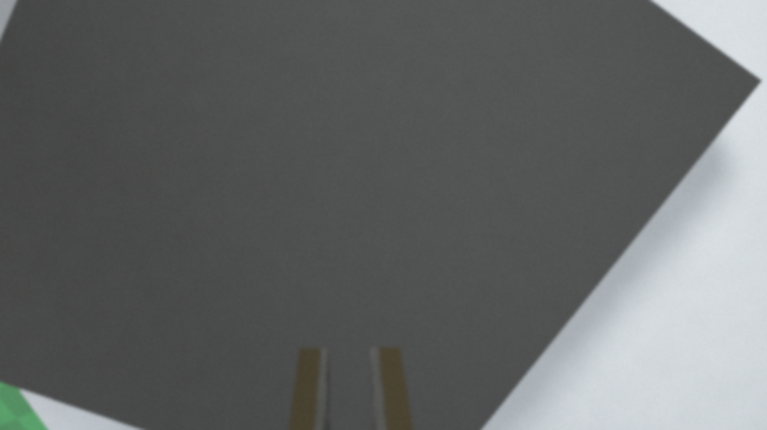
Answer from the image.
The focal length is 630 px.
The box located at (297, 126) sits 152 mm from the camera.
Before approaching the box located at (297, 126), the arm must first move 13 mm left and 37 mm up.
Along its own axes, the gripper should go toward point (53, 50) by 65 mm left and 55 mm up.
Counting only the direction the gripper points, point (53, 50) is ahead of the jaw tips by 44 mm.
